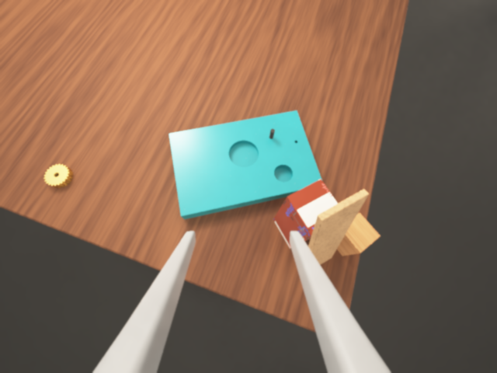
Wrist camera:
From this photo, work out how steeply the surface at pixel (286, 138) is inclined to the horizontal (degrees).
0°
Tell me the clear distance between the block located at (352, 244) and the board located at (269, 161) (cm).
5.5 centimetres
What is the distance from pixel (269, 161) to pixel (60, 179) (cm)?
29.9 centimetres
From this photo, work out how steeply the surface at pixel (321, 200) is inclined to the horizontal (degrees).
0°
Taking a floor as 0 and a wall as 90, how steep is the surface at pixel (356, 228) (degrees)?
0°
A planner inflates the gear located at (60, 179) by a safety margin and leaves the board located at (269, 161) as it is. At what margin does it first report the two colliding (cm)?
14.8 centimetres
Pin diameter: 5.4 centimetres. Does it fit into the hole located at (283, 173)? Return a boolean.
False
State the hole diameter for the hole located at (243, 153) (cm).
4.4 centimetres
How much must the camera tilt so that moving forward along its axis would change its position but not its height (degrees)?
70°
